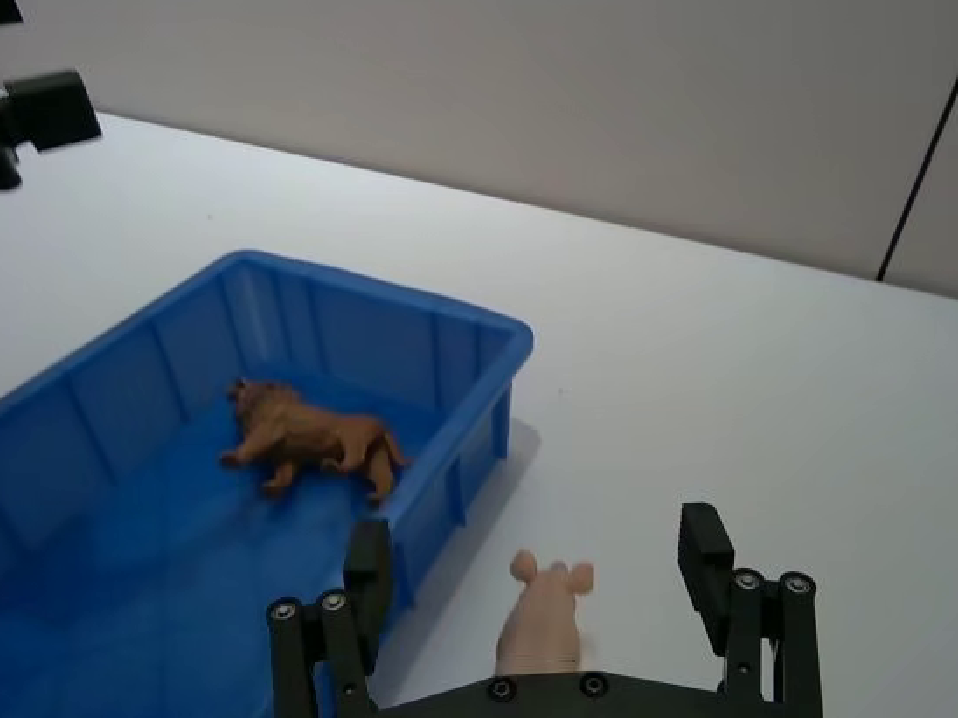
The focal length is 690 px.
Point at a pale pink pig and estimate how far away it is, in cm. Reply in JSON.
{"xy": [541, 619], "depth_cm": 23.5}
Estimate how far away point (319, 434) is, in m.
0.330
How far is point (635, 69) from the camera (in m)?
0.498
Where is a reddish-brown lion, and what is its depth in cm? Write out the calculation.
Position in the image: (312, 434)
Endpoints: (242, 434), (402, 452)
Apparent span = sqrt((402 - 242)**2 + (452 - 434)**2) = 161 px
Actual span ~ 7.4 cm
Distance = focal length * actual span / apparent span = 690 * 7.4 / 161 = 31.7 cm
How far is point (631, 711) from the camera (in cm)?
10.8
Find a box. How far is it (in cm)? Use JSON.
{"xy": [479, 331], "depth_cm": 33.3}
